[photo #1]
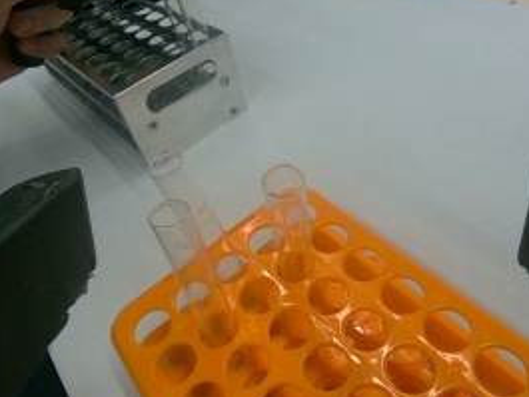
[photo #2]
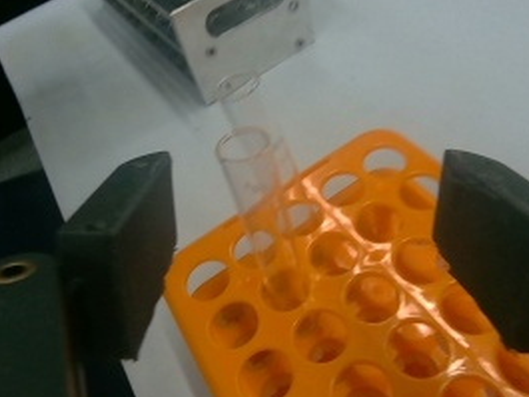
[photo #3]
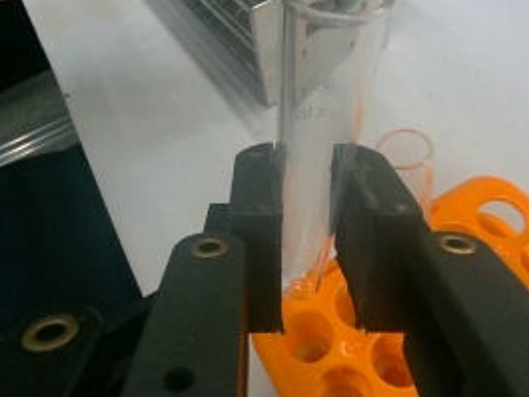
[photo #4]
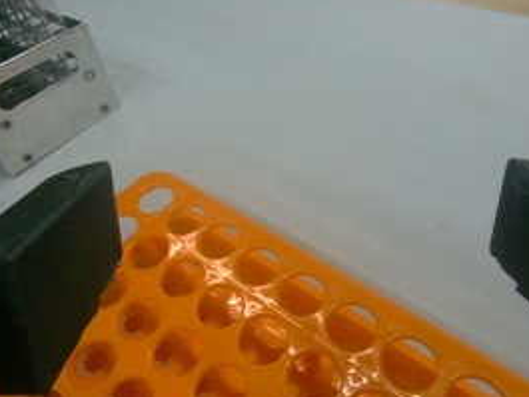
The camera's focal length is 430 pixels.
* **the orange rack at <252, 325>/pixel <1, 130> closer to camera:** The orange rack at <252, 325>.
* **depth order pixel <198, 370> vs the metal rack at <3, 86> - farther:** The metal rack at <3, 86>.
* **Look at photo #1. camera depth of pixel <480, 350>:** 162 mm.
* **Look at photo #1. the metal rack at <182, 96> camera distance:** 337 mm.
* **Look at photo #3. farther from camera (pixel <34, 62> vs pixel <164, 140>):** Pixel <34, 62>.
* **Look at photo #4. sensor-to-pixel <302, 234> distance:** 246 mm.
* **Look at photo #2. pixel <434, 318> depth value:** 142 mm.
